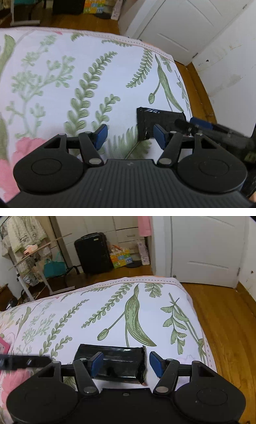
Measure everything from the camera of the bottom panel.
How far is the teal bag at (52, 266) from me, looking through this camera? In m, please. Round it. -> 1.22
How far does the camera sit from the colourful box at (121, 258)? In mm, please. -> 1448
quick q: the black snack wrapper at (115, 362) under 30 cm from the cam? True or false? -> True.
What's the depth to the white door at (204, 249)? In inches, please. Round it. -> 31
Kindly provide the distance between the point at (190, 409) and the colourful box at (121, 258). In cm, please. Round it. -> 165
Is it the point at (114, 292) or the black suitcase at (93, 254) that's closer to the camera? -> point at (114, 292)
